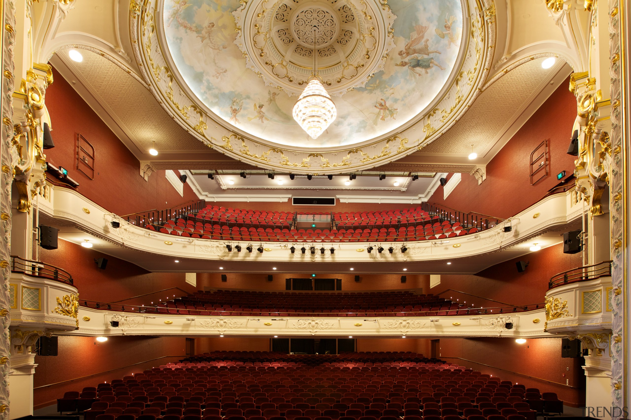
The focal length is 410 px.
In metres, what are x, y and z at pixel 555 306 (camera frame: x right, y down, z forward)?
(4.39, 1.77, 7.48)

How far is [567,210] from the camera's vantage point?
9805 mm

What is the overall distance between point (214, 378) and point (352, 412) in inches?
198

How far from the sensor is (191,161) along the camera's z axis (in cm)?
1645

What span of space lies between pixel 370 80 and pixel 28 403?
14187 millimetres

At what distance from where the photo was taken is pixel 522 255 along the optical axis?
530 inches

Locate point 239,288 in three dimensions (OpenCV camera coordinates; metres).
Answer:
(-4.05, 4.20, 21.84)

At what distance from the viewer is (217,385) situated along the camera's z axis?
969cm

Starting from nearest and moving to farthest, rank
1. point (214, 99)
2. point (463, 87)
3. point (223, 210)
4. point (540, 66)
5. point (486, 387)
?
1. point (486, 387)
2. point (540, 66)
3. point (463, 87)
4. point (214, 99)
5. point (223, 210)

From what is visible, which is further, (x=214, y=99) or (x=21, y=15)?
(x=214, y=99)

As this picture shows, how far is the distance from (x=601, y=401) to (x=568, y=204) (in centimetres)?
443

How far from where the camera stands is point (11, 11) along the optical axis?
5.25 meters

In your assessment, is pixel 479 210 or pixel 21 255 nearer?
pixel 21 255

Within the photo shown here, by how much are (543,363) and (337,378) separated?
6.02m

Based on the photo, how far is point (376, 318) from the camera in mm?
14539

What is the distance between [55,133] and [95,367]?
7022mm

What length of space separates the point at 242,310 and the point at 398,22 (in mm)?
12352

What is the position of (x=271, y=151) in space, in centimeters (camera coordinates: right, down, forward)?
(-181, -243, 1697)

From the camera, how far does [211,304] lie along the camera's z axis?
17484 mm

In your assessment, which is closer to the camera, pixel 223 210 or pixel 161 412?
pixel 161 412

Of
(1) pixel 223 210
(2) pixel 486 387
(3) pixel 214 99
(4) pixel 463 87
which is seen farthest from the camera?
(1) pixel 223 210

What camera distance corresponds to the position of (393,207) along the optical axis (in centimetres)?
2373

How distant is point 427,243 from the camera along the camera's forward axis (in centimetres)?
1536
